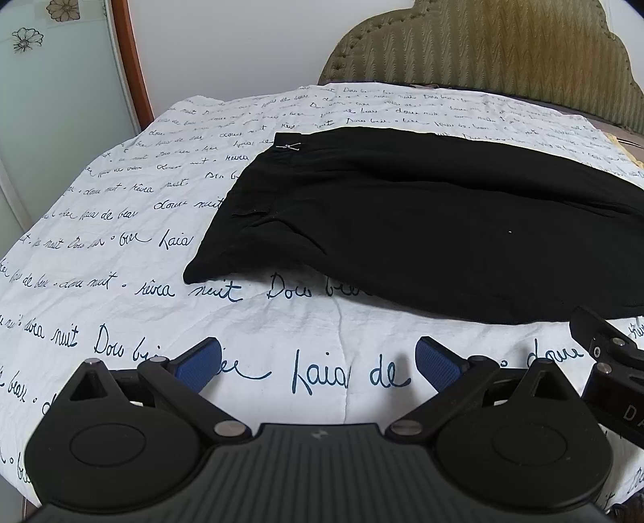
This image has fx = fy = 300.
pixel (109, 183) depth from viewpoint: 415 mm
pixel (193, 144) camera range: 505 mm
depth at pixel (346, 258): 220 mm
camera-to-pixel (459, 105) distance: 579 mm
more remote of pixel (314, 278) and pixel (383, 203): pixel (383, 203)
estimated depth of pixel (476, 250): 227 mm
